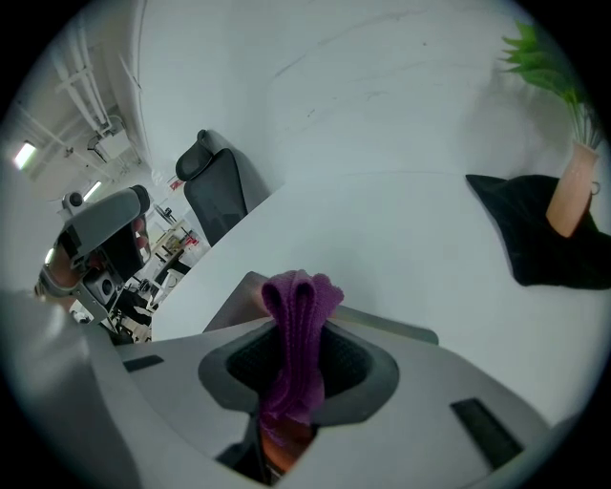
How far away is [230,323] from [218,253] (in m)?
0.219

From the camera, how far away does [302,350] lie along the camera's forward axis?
0.088 meters

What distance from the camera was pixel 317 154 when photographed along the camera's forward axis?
36.2 centimetres

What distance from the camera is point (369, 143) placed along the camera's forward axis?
266 millimetres

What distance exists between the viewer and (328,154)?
1.128 ft

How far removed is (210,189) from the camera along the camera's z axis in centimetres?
64.9

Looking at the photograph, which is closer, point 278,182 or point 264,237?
point 264,237

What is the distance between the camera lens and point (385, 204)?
0.701 ft

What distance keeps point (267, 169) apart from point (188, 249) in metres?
1.612

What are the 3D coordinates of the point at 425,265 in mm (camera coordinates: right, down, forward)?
(123, 22, 121)

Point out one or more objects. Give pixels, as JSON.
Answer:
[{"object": "purple cloth", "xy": [298, 306]}]

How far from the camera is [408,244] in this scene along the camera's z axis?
0.480ft

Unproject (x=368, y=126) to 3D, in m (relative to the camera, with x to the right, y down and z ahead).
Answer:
(0.135, -0.250, 0.240)

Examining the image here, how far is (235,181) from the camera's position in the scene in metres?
0.570

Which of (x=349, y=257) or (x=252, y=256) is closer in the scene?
(x=349, y=257)

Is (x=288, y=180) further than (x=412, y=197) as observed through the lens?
Yes

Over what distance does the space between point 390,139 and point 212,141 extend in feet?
2.492

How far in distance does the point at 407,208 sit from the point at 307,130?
31.3 cm
